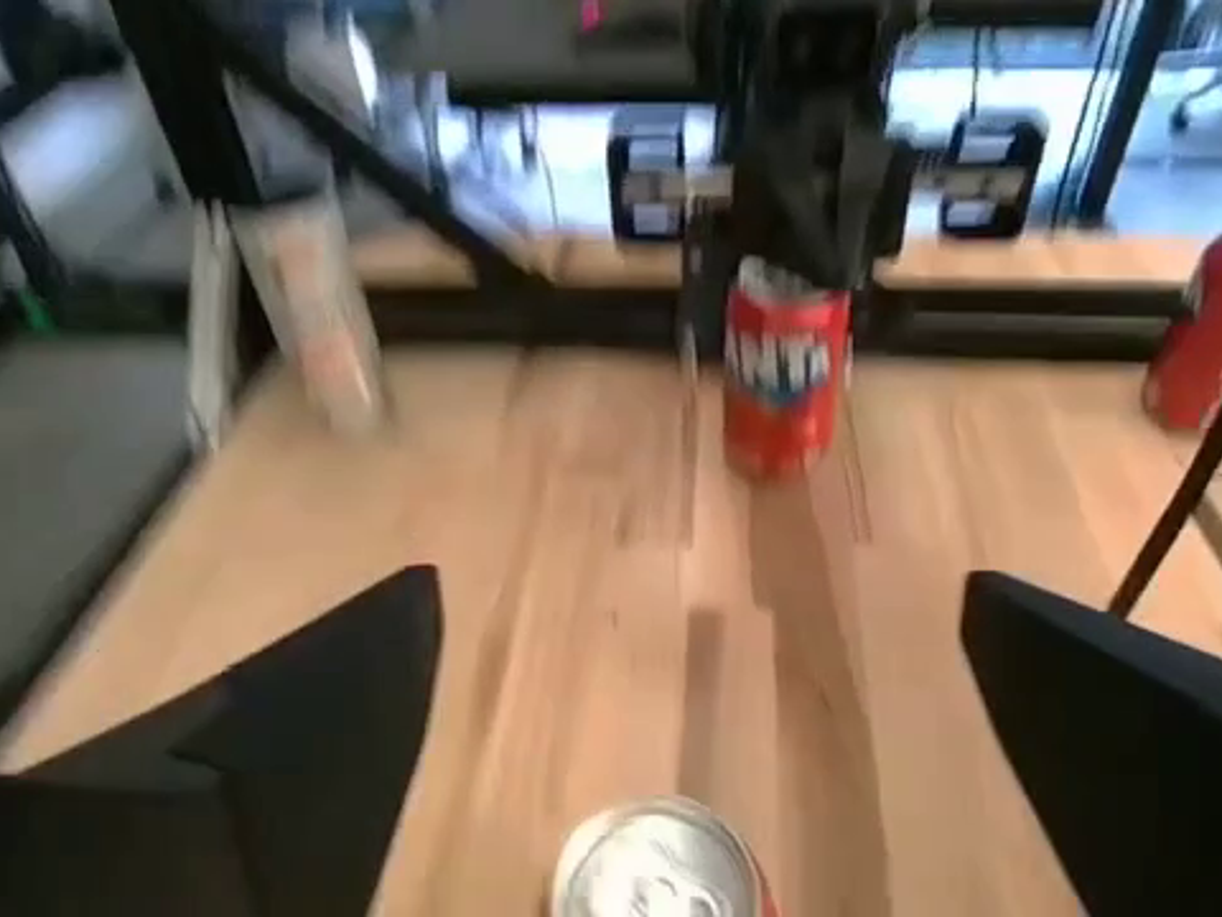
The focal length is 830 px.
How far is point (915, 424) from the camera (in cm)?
53.0
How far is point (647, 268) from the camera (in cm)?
65.0
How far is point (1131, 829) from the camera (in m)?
0.076
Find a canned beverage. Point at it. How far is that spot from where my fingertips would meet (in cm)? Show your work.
Where the fingertips would meet: at (722, 599), depth ~ 10.9 cm
Canned beverage: at (655, 857), depth ~ 21.8 cm
Forward = object depth - fingertip depth = 21.8 - 10.9 = 10.9 cm
Right of the fingertips ~ -0.7 cm
Down from the fingertips ~ 8.7 cm
Total distance = sqrt(forward**2 + right**2 + down**2) = sqrt(10.9**2 + (-0.7)**2 + 8.7**2) = 14.0 cm
